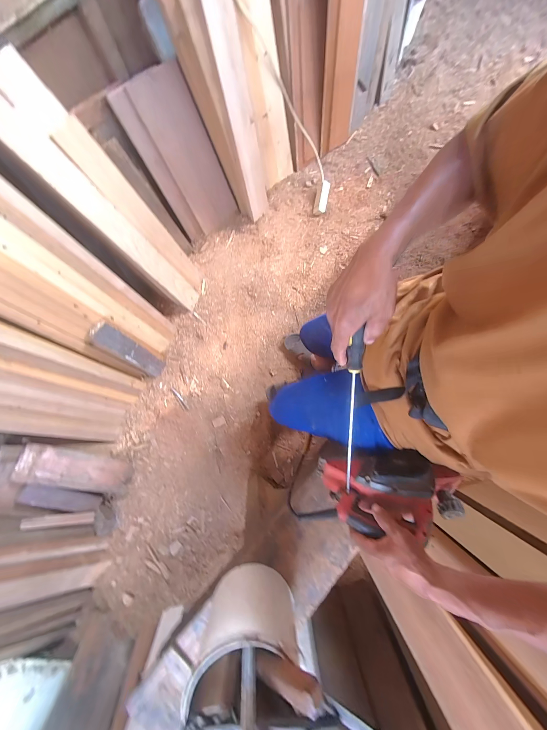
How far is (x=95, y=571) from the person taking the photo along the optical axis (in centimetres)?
98.5

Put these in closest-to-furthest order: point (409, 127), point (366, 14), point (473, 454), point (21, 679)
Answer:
point (473, 454) < point (21, 679) < point (366, 14) < point (409, 127)

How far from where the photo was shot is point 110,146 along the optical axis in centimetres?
91.8

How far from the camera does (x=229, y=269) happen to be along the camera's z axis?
4.234 ft

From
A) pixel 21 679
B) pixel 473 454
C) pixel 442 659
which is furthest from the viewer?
pixel 21 679

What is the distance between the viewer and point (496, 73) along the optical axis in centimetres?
163.5

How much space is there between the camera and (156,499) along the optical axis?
3.596ft

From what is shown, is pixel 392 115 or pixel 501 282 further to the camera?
pixel 392 115

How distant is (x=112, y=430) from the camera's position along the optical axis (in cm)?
112.1

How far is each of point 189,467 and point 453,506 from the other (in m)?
0.98

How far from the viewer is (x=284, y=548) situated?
1.859 ft

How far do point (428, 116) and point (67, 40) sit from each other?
1801 millimetres

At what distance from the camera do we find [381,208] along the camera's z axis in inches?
55.41

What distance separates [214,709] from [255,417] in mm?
865

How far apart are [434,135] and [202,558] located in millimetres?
2480

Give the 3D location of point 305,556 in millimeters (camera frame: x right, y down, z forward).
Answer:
(71, 419, 567)

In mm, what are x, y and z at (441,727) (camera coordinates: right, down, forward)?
(345, 744, 531)

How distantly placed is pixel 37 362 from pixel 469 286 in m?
1.06

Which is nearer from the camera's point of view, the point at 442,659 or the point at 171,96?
the point at 442,659

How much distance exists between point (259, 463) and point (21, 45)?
1541mm

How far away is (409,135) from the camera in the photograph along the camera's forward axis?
1489 millimetres

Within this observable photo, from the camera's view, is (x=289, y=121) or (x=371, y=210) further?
(x=371, y=210)

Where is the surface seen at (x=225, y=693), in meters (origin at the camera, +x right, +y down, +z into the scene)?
(-0.071, 0.484, 0.381)
